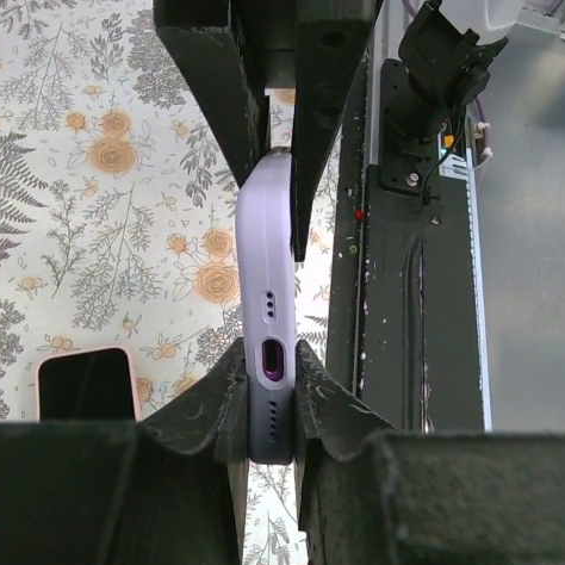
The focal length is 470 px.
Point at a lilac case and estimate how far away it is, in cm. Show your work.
Pixel: (264, 215)
Opposite edges: (242, 308), (294, 306)
Size in the image = √((294 − 242)² + (308 − 306)²) = 52 px
Real size ≈ 1.1 cm
Distance from the camera = focal length × real size / size in the image = 470 × 1.1 / 52 = 9.9 cm
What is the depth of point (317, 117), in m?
0.157
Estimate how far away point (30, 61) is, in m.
0.491
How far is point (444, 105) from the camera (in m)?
0.478
